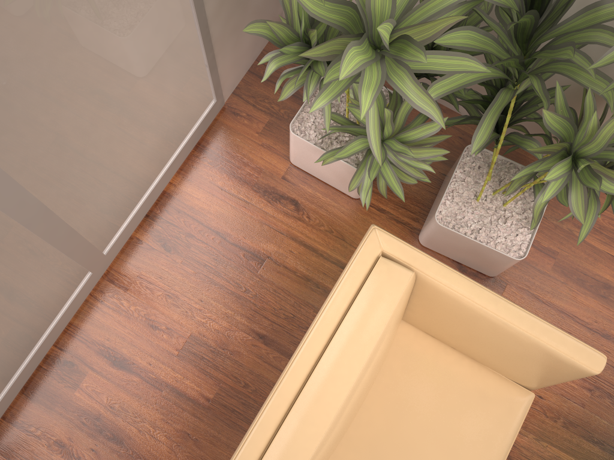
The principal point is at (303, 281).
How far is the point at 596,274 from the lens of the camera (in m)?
2.57

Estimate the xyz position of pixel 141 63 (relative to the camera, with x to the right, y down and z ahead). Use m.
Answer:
(-0.58, -0.77, 1.88)

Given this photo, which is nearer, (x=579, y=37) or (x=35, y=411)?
(x=579, y=37)

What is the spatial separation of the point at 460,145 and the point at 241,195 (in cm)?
114

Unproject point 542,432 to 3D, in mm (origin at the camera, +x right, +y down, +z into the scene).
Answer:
(1080, 683, 2384)

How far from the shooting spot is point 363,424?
198 cm

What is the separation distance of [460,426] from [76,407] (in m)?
1.64

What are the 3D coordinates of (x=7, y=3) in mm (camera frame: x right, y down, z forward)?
(-709, -666, 1269)

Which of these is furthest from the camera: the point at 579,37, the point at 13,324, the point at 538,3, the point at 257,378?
the point at 257,378

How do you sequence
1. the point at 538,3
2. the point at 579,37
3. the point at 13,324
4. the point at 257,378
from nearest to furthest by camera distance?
the point at 538,3
the point at 579,37
the point at 13,324
the point at 257,378

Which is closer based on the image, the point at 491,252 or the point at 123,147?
the point at 123,147

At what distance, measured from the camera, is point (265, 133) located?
2.69 m

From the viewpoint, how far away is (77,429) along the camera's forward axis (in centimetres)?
233

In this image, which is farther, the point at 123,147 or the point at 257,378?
the point at 257,378

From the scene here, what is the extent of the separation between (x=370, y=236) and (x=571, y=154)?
0.62 m

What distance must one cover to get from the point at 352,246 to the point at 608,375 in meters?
1.33

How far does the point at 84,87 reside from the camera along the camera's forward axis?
1679 mm

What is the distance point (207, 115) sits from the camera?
258cm

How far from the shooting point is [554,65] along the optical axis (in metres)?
1.58

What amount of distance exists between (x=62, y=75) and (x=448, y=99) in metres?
1.48

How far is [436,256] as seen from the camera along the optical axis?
2.56 m

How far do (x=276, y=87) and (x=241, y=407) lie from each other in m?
1.37

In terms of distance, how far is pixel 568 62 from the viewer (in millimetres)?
1564
